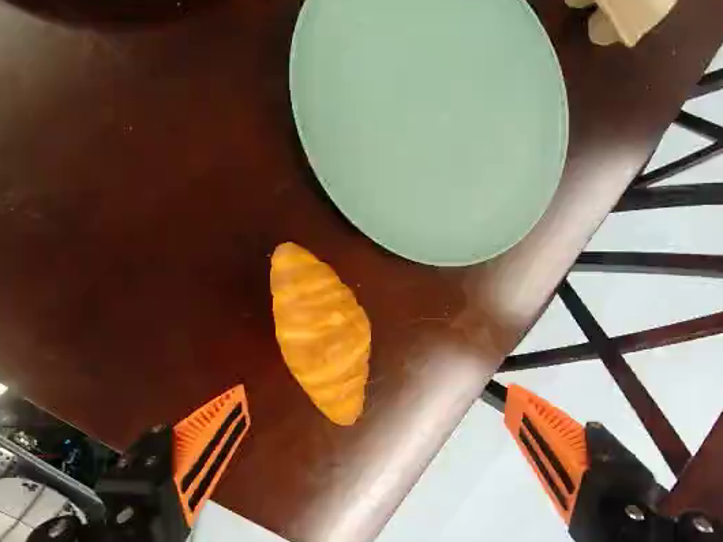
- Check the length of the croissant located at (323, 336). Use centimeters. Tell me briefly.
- Judging from the image, the croissant located at (323, 336) is about 13cm long.
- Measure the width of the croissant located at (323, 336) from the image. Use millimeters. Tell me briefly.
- Width-wise, the croissant located at (323, 336) comes in at 67mm.
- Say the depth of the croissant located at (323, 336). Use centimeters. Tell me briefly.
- In this image, the depth of the croissant located at (323, 336) is roughly 22cm.
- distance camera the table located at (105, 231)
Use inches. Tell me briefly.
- Relative to the camera, the table located at (105, 231) sits at a depth of 8in.
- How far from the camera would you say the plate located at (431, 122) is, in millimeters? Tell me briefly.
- From the viewpoint of this photo, the plate located at (431, 122) is 273mm away.
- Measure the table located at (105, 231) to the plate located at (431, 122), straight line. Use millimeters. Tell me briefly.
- From the table located at (105, 231) to the plate located at (431, 122) it is 255mm.
